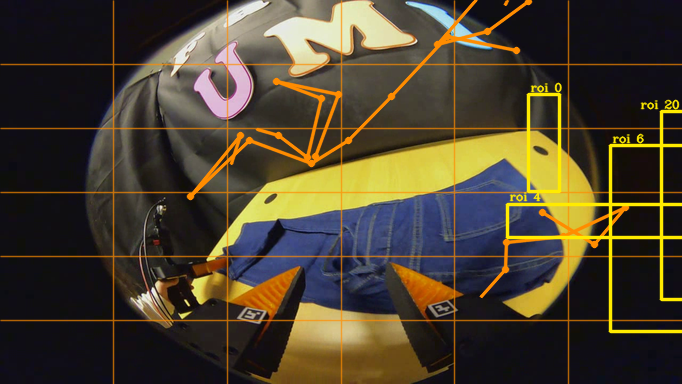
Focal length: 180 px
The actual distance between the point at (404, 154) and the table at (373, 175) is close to 13 centimeters.
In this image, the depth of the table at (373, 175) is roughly 43 centimeters.
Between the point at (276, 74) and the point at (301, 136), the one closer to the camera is the point at (276, 74).
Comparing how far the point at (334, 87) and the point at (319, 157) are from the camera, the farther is the point at (319, 157).
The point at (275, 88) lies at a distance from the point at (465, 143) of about 58 centimeters.
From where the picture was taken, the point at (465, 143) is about 38 centimeters away.
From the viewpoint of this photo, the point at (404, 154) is 45 centimeters away.
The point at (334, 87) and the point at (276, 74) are 18 centimeters apart.
